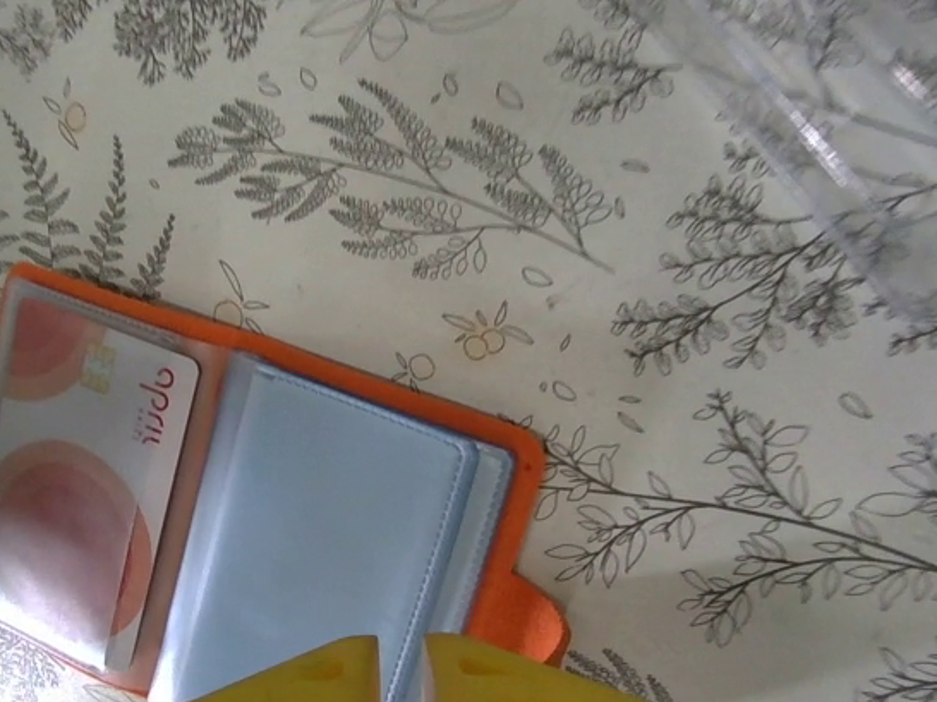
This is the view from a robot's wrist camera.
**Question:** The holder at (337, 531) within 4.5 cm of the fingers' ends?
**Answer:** No.

